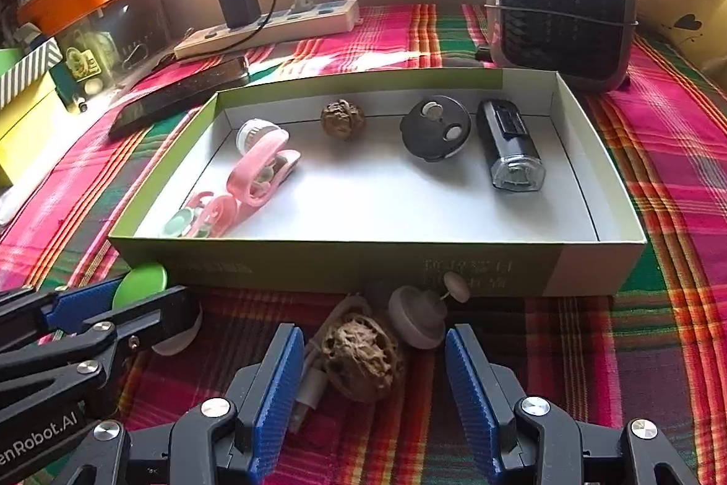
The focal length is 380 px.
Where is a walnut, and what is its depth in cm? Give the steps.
Location: (344, 119)
Edge pixels: (322, 110), (362, 130)
Apparent size = sqrt((362 - 322)^2 + (130 - 110)^2) = 45 px
True size ≈ 2.8 cm
Distance from the camera = focal length * true size / apparent size = 380 * 2.8 / 45 = 23.6 cm
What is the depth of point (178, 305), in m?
0.138
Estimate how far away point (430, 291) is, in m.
0.139
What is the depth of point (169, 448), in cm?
6.4
